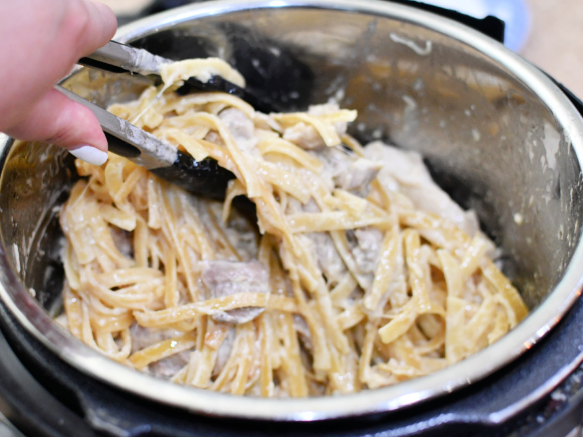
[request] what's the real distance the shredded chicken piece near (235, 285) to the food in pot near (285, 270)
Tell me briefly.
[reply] Around 1.2 inches, point to point.
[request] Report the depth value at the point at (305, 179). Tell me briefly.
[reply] The camera is 12.0 inches from the point at (305, 179).
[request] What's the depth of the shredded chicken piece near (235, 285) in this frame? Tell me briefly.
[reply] About 11.3 inches.
